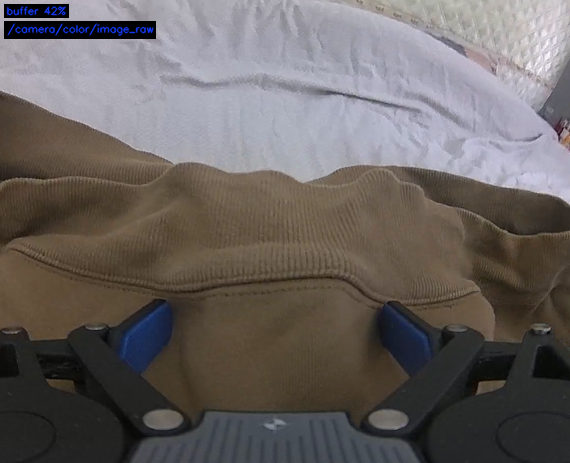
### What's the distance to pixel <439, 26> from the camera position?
Measured from the camera, pixel <439, 26> is 991 millimeters away.

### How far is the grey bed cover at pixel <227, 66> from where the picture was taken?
The distance from the camera to the grey bed cover at pixel <227, 66> is 598 millimeters.

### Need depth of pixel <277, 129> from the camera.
The distance from the camera to pixel <277, 129> comes out to 547 millimeters.

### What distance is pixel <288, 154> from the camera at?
Pixel <288, 154> sits 515 millimeters from the camera.

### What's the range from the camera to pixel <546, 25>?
Relative to the camera, pixel <546, 25> sits at a depth of 1002 millimeters.

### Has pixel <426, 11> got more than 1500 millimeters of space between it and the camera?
No.

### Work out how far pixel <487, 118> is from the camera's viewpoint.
In camera coordinates, pixel <487, 118> has a depth of 785 millimeters.

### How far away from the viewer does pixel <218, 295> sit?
The distance between the lens and pixel <218, 295> is 129 millimeters.

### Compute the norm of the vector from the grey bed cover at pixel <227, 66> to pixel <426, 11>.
The vector from the grey bed cover at pixel <227, 66> to pixel <426, 11> has a length of 742 millimeters.

